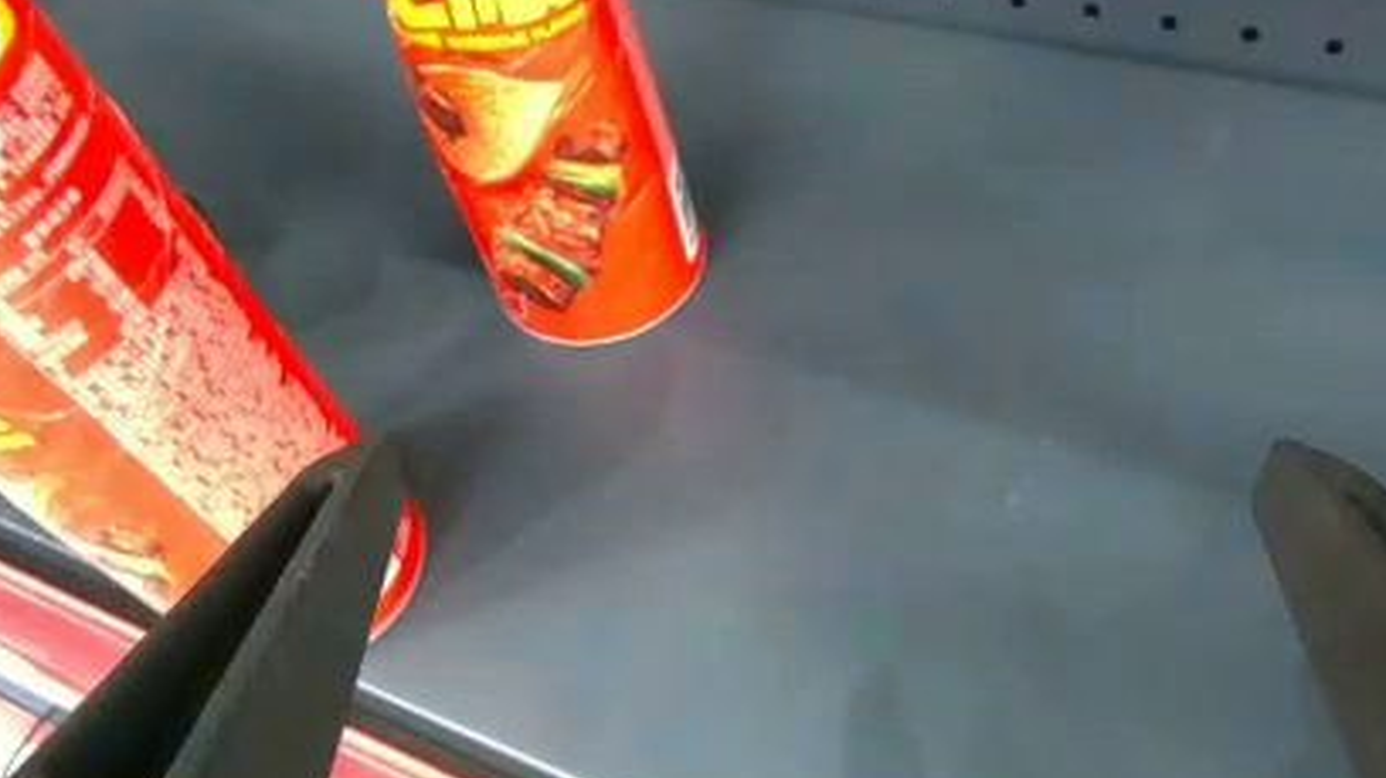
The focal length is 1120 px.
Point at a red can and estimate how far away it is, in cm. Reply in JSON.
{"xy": [518, 39], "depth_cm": 25.2}
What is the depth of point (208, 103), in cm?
42.8
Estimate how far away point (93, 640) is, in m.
0.310
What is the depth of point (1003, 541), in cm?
27.7
